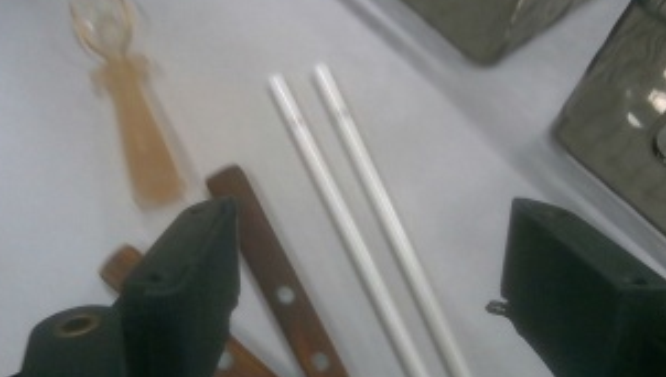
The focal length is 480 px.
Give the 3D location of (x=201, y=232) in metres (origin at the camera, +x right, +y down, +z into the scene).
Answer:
(-0.023, 0.008, 0.084)

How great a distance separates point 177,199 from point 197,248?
13.2cm

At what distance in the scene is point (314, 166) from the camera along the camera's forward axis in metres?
0.209

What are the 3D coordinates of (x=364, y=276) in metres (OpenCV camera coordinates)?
(0.012, 0.035, 0.188)

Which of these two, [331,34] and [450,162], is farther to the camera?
[331,34]

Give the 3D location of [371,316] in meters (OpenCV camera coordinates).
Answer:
(0.015, 0.048, 0.181)

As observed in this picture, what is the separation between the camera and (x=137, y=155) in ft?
0.642

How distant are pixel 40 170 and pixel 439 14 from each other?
19.8 centimetres

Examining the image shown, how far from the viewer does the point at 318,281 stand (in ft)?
0.613

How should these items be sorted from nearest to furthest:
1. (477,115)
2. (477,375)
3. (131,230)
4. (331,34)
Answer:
(477,375), (131,230), (477,115), (331,34)

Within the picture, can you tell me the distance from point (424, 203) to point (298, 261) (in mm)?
58

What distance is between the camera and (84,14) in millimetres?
254

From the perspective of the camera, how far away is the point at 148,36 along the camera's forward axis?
24.6cm

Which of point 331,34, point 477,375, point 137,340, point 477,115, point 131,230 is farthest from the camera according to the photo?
point 331,34

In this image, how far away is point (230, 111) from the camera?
224 millimetres

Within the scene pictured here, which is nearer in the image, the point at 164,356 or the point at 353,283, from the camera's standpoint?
the point at 164,356

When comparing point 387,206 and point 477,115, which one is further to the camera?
point 477,115

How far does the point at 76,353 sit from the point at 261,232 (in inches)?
5.02

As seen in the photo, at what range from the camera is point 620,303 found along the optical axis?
0.067 meters

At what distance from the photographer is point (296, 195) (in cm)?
20.4

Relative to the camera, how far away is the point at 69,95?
0.229 m

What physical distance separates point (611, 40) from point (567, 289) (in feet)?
0.409

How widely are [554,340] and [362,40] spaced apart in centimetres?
19.2
